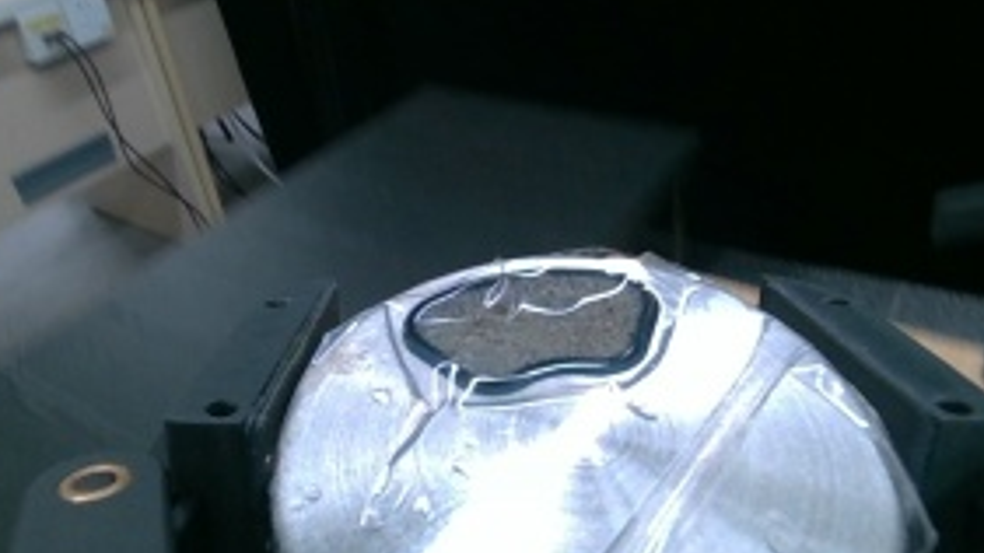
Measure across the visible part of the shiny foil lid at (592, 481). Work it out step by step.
Real span: about 6.2 cm
Opposite edges: (274, 481), (908, 481)
Span in pixels = 908 - 274 = 634 px
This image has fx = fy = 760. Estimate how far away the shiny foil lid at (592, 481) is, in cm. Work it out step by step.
Depth = focal length * real span / span in pixels = 760 * 6.2 / 634 = 7.4 cm
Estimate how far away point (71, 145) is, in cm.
149.7
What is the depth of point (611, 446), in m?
0.07
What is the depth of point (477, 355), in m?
0.09
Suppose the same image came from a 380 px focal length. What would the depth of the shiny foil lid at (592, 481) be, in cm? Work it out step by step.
Depth = focal length * real span / span in pixels = 380 * 6.2 / 634 = 3.7 cm
